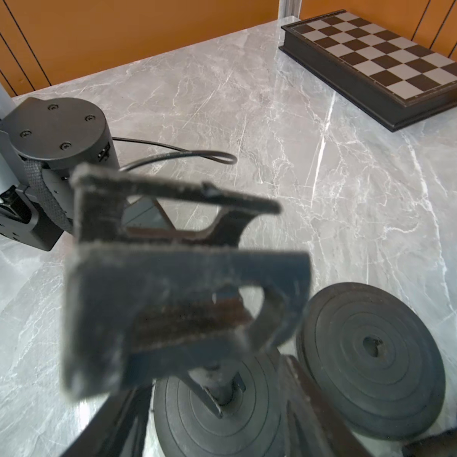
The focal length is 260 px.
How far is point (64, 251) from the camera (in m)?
0.302
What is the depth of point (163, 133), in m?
0.416
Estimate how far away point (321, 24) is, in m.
0.518
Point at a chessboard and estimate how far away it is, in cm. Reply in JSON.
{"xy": [354, 53], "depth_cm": 44.2}
